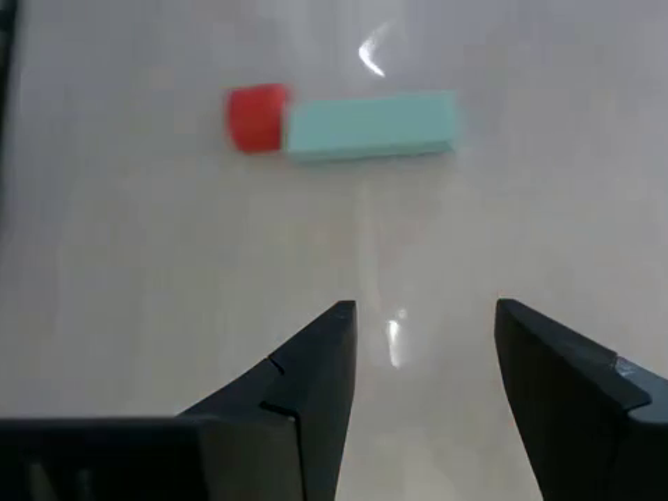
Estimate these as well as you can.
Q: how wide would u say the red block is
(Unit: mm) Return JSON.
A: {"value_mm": 30}
